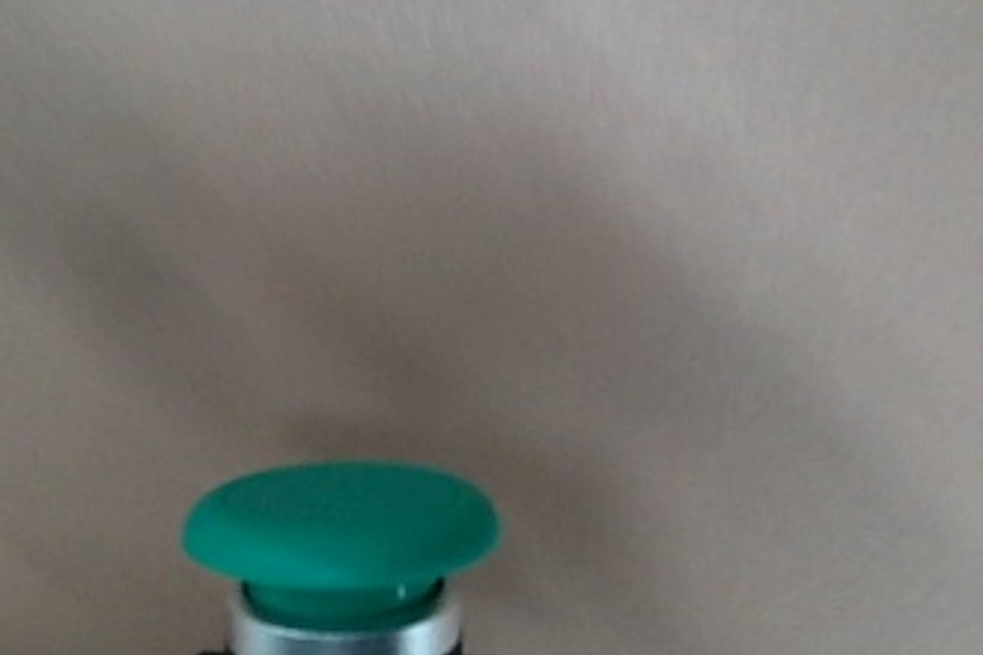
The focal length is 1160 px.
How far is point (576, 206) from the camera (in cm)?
20.1
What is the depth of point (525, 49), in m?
0.196
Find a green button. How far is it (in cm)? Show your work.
Pixel: (344, 543)
Edges: (186, 546), (492, 546)
Size in pixels = 492 - 186 = 306 px
True size: about 3.8 cm
Depth = focal length * true size / size in pixels = 1160 * 3.8 / 306 = 14.4 cm
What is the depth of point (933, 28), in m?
0.195
